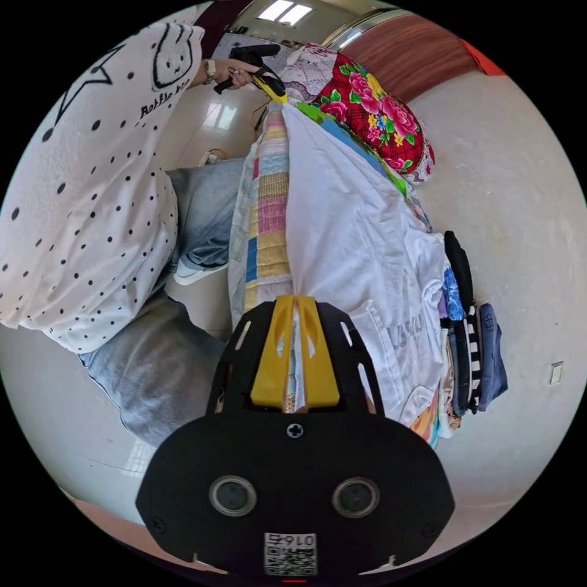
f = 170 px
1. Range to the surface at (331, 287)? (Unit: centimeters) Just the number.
22.6
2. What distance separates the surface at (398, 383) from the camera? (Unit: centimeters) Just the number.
26.8
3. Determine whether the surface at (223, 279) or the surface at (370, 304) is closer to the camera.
surface at (370, 304)
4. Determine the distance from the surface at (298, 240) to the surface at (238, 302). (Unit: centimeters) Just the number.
13.5
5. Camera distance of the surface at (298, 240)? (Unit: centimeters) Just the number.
22.7
